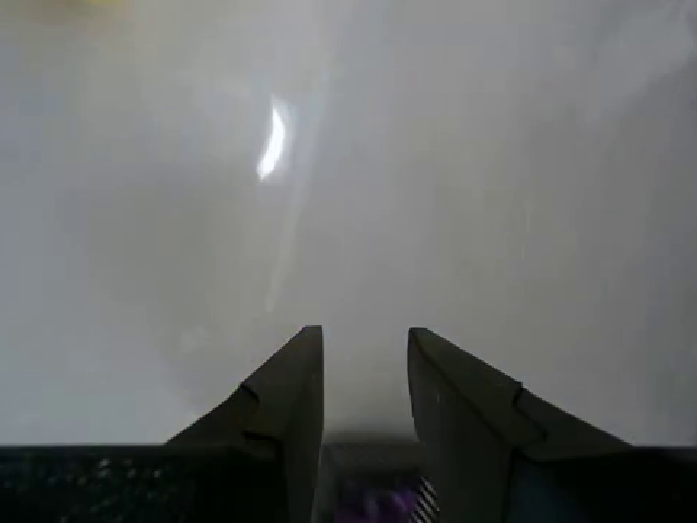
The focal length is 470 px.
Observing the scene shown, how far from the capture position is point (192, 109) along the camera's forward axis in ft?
0.752

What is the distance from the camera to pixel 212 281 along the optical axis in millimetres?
252

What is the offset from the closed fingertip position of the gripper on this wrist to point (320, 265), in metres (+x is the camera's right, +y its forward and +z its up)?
(-0.021, 0.164, 0.018)

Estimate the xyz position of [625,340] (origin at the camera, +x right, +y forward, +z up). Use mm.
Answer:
(224, 390, -64)

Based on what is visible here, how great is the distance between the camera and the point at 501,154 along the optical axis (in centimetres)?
30.4

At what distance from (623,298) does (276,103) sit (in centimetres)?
30.8

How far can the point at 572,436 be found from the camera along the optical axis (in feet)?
0.201

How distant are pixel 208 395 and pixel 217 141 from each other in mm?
142

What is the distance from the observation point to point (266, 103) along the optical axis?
9.54 inches

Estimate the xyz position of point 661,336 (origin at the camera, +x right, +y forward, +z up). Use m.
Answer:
(0.264, 0.406, -0.063)

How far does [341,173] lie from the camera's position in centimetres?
26.6

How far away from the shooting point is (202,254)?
0.810ft

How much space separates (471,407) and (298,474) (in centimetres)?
2.8

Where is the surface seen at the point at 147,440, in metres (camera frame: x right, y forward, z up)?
(-0.114, 0.257, -0.101)

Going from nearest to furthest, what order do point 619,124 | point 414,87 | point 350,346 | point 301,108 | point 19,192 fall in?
point 19,192, point 301,108, point 414,87, point 350,346, point 619,124

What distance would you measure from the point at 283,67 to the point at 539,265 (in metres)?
0.218

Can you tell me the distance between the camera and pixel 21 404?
0.228 meters

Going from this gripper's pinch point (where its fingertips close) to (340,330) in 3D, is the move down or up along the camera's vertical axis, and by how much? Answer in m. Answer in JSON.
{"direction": "down", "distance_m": 0.022}

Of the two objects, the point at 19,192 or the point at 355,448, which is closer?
the point at 19,192

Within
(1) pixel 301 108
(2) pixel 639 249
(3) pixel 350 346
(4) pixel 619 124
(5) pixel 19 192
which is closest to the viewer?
(5) pixel 19 192

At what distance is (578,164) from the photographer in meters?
0.330

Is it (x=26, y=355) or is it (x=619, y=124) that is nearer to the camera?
(x=26, y=355)

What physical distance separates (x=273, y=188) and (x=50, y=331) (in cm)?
13.5

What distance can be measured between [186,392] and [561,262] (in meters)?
0.268

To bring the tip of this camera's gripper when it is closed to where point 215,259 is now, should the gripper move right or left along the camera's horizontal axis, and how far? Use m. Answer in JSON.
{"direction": "left", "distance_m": 0.076}

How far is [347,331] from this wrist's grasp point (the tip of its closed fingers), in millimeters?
182

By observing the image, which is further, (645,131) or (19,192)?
(645,131)
